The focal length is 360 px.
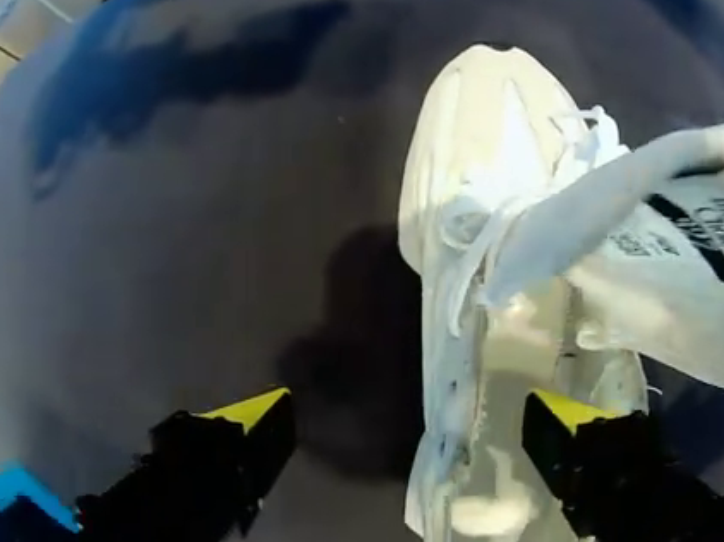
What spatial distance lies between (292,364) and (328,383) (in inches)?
0.95

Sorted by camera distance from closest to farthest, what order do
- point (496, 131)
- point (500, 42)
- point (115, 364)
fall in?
point (496, 131), point (500, 42), point (115, 364)

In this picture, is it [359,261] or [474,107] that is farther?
[359,261]

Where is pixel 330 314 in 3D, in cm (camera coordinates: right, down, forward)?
(-1.8, 2.5, 20.7)

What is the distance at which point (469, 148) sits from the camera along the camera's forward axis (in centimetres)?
12.5

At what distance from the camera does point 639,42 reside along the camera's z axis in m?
0.177

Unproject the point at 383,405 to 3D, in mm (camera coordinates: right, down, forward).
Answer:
(11, 77, 199)

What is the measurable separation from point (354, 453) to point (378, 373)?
5.5 centimetres

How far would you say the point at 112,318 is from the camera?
0.240 metres

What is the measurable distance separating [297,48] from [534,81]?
17.1 cm

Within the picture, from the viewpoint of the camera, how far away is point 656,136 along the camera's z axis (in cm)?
17.4

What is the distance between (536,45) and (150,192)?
298mm

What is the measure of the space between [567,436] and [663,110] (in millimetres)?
247

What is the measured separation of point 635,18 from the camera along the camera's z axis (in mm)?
177

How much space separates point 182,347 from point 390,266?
0.153m

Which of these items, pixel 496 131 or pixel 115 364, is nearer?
pixel 496 131

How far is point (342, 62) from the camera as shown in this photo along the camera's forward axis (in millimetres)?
215

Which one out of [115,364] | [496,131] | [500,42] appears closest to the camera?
[496,131]

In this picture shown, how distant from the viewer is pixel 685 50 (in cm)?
16.7

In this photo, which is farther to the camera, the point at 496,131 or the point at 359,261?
the point at 359,261

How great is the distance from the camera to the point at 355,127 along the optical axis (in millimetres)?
210

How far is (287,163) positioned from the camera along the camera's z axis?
0.217m

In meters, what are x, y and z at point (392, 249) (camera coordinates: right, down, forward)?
(0.017, -0.012, 0.202)
